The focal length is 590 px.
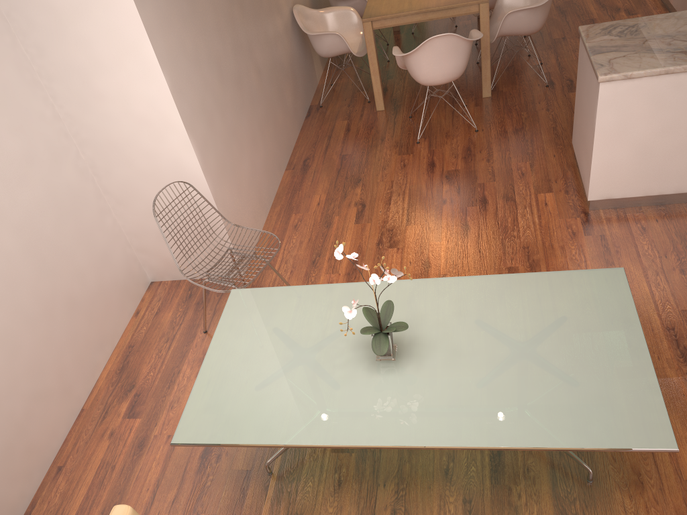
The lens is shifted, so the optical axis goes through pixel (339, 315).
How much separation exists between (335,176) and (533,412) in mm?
3070

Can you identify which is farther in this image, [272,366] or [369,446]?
[272,366]

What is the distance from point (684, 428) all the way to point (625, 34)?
236 cm

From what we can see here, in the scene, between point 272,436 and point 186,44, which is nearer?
point 272,436

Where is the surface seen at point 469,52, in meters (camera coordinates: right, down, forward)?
(0.98, -1.98, 4.47)

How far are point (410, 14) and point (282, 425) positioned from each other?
153 inches

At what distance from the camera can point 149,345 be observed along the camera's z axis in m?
3.73

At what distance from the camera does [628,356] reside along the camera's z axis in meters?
2.26

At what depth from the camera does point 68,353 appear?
11.0ft

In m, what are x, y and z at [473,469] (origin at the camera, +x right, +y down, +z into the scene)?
(0.60, 0.70, 2.67)

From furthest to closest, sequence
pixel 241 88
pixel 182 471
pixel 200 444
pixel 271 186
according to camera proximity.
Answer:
pixel 271 186 → pixel 241 88 → pixel 182 471 → pixel 200 444

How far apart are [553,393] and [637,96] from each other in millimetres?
2013

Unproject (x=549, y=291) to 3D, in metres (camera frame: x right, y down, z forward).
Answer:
(0.92, -0.10, 2.59)

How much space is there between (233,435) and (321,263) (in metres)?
1.84

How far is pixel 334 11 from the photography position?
18.4 ft

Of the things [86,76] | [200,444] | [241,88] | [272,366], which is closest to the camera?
[200,444]

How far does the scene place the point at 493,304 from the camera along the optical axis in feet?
8.55

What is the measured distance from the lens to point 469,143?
4727 mm

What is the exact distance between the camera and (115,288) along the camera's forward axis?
3812 millimetres

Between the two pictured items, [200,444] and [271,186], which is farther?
[271,186]

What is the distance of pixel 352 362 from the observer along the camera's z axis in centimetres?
252

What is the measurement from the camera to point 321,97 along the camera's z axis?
18.8ft

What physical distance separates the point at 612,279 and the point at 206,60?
2654mm
